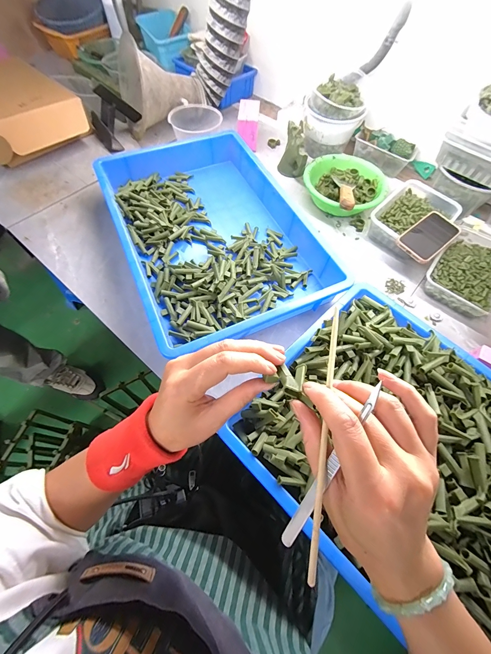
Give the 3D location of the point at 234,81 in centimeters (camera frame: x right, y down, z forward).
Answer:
(-3.4, -78.8, 88.1)

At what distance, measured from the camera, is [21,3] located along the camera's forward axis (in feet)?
3.038

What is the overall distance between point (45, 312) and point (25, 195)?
0.839 meters

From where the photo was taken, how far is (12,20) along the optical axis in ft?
3.047

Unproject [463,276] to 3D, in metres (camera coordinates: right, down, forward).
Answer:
(0.478, -0.110, 0.601)

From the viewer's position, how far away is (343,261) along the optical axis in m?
0.539

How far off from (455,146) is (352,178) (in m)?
0.221

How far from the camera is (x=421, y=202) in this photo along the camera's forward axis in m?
0.676

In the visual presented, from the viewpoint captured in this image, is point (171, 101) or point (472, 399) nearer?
point (472, 399)

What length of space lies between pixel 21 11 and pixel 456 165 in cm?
146.2

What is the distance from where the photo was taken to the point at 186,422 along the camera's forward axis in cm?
23.1

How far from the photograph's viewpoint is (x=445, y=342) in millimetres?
444

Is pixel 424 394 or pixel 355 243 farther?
pixel 355 243

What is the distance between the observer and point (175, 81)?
2.442 feet

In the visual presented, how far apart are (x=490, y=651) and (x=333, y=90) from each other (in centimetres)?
98.5

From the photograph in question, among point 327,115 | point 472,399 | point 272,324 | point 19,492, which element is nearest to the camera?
point 19,492

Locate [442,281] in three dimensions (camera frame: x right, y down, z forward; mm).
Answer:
(427, -99, 595)

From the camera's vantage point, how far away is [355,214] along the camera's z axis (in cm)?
69.4

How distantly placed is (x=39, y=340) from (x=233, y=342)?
1525mm

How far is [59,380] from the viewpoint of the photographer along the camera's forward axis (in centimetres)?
112.9

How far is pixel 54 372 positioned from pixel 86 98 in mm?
944

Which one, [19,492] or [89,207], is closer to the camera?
[19,492]

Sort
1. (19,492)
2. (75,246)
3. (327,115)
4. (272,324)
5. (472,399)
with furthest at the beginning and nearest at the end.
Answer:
(327,115) > (75,246) > (272,324) > (472,399) > (19,492)
